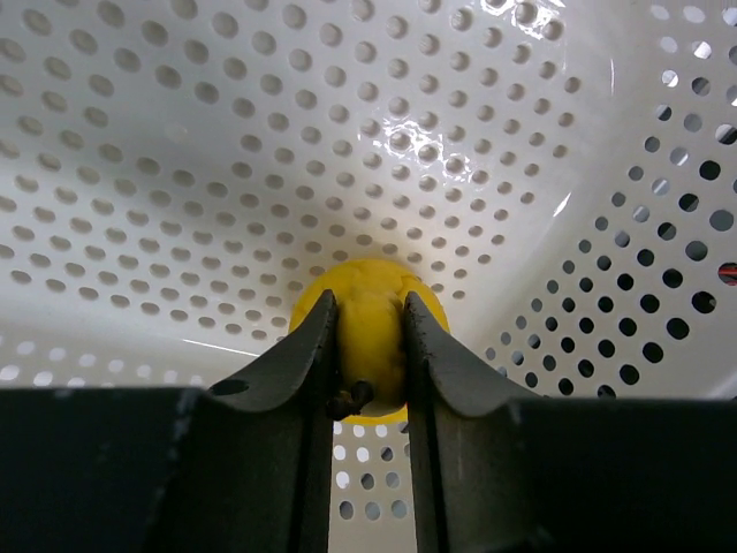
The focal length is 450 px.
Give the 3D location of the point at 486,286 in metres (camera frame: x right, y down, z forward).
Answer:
(0.051, 0.003, 0.204)

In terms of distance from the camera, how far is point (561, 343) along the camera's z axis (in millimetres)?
189

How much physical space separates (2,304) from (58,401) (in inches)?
7.56

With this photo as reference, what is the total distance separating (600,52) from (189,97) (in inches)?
5.39

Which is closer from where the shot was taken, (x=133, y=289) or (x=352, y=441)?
(x=133, y=289)

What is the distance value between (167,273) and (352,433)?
11.0cm

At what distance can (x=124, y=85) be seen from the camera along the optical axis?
13.9 centimetres

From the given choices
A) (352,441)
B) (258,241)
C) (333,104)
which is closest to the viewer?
(333,104)

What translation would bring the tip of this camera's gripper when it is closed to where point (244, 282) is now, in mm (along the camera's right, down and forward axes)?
(-52, -15, 37)

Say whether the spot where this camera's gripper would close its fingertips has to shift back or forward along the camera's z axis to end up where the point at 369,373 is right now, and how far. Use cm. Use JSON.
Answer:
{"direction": "back", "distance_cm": 2.0}

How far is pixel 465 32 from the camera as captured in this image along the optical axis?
5.61 inches

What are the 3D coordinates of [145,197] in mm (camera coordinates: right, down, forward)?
(-82, -29, 160)

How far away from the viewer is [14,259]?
173mm

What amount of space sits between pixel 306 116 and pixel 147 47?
0.051 meters

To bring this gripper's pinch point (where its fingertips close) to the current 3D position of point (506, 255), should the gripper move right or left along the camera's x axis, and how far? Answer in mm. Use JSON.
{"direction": "right", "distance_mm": 59}

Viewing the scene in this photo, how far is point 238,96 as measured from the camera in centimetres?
14.4

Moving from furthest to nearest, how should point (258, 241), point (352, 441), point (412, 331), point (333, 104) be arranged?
point (352, 441) → point (258, 241) → point (333, 104) → point (412, 331)

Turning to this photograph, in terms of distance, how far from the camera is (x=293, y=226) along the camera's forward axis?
17.4 cm

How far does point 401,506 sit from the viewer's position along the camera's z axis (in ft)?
0.647

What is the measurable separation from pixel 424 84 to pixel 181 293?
125 millimetres

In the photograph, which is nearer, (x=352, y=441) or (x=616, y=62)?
(x=616, y=62)

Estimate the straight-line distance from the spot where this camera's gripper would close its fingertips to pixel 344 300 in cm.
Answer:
1.4

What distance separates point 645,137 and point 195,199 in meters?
0.165

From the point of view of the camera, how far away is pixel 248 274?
185 millimetres

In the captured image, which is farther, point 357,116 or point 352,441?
point 352,441

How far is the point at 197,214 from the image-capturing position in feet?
0.546

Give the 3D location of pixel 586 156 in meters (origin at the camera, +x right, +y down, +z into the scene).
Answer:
(0.083, -0.048, 0.173)
